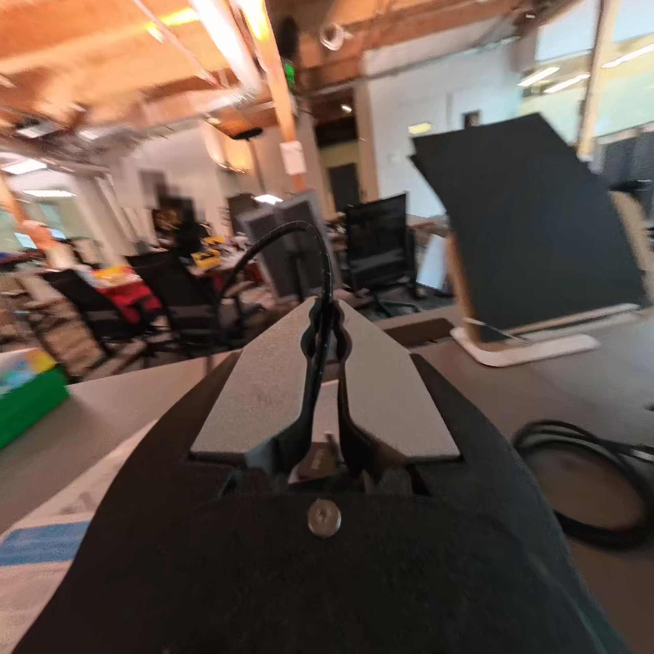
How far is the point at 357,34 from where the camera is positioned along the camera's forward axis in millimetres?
4646

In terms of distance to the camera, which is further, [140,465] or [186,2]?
[186,2]

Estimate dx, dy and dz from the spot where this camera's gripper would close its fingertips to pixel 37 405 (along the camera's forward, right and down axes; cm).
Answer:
(56.4, -75.6, 22.0)

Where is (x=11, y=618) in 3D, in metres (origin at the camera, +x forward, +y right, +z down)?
(0.331, -0.380, 0.351)

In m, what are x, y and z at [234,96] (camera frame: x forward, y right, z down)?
(4.313, -1.459, -3.622)

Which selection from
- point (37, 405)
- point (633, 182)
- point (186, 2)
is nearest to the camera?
point (37, 405)

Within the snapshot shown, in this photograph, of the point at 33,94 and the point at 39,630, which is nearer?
the point at 39,630

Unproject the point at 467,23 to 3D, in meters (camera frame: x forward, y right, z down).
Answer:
(4.820, 2.463, -5.335)

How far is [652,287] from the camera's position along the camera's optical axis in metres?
0.458

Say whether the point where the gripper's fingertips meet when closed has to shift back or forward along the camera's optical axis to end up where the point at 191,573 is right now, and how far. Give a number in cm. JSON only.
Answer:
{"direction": "back", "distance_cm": 10.9}

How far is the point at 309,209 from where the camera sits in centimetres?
79.3

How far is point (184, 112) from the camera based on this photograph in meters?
4.402

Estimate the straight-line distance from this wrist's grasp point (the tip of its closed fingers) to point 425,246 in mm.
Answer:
4426

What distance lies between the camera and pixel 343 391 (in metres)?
0.081

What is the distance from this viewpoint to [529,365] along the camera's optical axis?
52.9cm

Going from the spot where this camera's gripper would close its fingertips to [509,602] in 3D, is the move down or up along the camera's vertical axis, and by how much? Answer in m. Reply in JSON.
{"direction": "down", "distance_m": 0.056}

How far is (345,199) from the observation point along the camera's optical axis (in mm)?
2755

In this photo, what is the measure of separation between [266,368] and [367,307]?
244.8 centimetres

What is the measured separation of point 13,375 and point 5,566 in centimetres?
48.9

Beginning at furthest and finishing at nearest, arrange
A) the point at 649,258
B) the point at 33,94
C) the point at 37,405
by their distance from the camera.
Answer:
the point at 33,94, the point at 37,405, the point at 649,258

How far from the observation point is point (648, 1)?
13.013 ft

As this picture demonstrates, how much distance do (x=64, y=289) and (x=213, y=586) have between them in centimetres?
276.3

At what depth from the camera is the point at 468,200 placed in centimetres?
51.0

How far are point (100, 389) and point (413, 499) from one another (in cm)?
101.4

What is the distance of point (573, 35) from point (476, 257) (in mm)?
7229

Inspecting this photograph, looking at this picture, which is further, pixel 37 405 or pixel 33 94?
pixel 33 94

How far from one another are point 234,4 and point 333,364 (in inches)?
172.63
